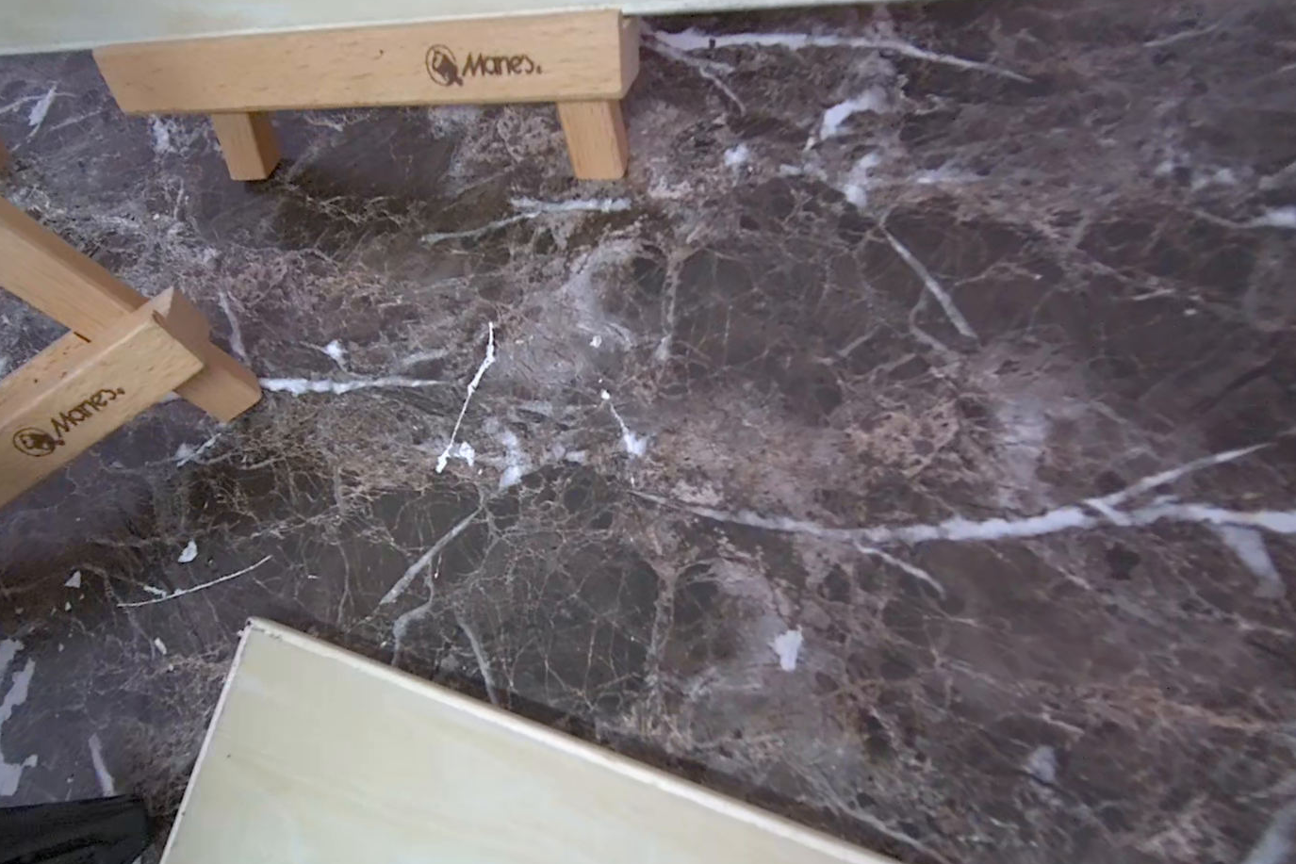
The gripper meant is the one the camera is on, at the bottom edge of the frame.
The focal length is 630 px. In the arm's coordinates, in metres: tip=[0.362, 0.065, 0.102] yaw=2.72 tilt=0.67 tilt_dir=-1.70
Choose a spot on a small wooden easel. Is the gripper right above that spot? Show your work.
Small wooden easel: pixel (565, 58)
Where the gripper would land: (676, 739)
Gap right in the picture: about -0.026 m
Gap up in the picture: about 0.183 m
Picture right, in the arm's axes = (cos(yaw), sin(yaw)) = (cos(2.72), sin(2.72)) = (-0.912, 0.409)
Picture up, in the arm's axes = (-sin(yaw), cos(yaw)) = (-0.409, -0.912)
Move = gap right * picture right + gap up * picture up = -0.026 * (-0.912, 0.409) + 0.183 * (-0.409, -0.912) = (-0.051, -0.178) m
New position = tip + move = (0.362, 0.065) + (-0.051, -0.178) = (0.311, -0.113) m
Length of the move = sqrt((-0.051)^2 + (-0.178)^2) = 0.185 m
Lined up (within 0.02 m)? 0.185 >= 0.02, so no
